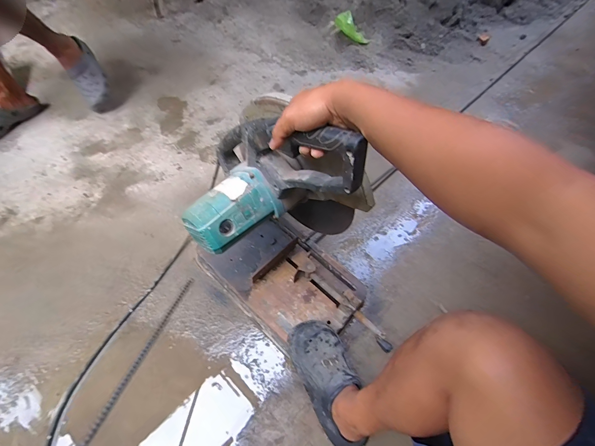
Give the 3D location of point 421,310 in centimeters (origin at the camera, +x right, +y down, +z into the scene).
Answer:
(34.8, 24.6, 83.3)

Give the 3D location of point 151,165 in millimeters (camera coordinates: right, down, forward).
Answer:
(-516, -204, 1053)

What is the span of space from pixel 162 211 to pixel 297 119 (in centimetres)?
72.4

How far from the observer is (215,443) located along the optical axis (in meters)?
0.655

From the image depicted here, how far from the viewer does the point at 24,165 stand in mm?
1018

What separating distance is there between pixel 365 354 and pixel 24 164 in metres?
1.256

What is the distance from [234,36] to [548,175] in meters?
1.731

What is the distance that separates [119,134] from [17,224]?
44.2cm

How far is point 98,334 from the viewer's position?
29.61 inches

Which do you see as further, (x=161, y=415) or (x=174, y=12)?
(x=174, y=12)

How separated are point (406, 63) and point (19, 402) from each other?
1.936 metres

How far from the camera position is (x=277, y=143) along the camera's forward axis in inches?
16.68

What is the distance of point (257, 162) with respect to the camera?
20.77 inches

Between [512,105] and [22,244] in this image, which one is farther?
[512,105]

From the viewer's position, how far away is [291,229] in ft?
2.866

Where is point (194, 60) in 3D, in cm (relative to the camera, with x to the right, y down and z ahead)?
(-48.5, -76.2, 139.9)

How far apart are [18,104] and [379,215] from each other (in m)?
1.359

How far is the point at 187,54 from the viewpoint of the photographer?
4.673 ft

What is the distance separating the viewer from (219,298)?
2.700 ft

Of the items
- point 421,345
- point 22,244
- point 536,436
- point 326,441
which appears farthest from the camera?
point 22,244

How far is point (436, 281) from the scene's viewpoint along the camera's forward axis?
0.887 m

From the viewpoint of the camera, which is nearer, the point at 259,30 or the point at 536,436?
the point at 536,436

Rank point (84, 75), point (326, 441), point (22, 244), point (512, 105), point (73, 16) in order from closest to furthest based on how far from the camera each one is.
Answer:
1. point (326, 441)
2. point (22, 244)
3. point (84, 75)
4. point (512, 105)
5. point (73, 16)
